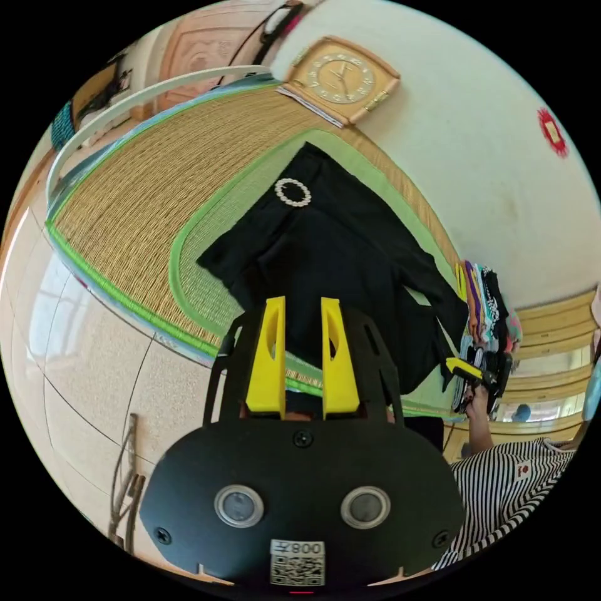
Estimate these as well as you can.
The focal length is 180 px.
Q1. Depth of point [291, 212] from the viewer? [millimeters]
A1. 293

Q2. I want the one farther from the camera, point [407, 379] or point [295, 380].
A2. point [407, 379]

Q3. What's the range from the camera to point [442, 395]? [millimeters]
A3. 542

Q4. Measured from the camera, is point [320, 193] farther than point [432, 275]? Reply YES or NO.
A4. NO.

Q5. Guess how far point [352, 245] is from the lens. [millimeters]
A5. 357

